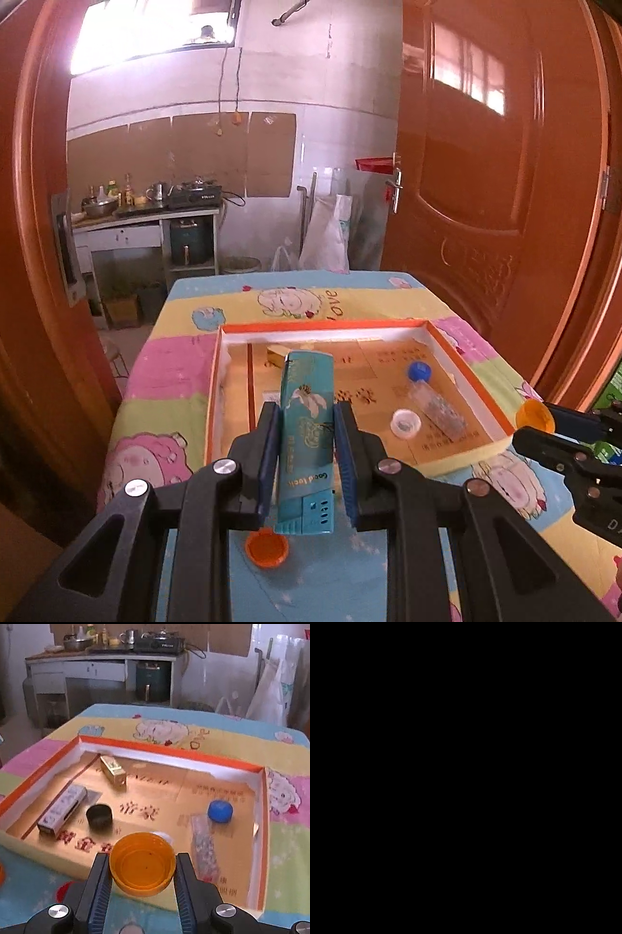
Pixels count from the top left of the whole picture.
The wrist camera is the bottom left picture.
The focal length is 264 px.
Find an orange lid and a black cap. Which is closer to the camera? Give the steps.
Orange lid: at (141, 869), depth ≈ 11.6 cm
Black cap: at (99, 816), depth ≈ 29.5 cm
Compare the depths: 11.6 < 29.5
Answer: orange lid
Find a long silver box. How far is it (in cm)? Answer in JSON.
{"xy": [62, 810], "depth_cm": 30.1}
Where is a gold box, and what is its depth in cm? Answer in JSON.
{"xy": [114, 770], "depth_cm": 35.9}
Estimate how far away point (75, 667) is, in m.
1.728
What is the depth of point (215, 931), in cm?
7.3
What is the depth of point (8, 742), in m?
2.186
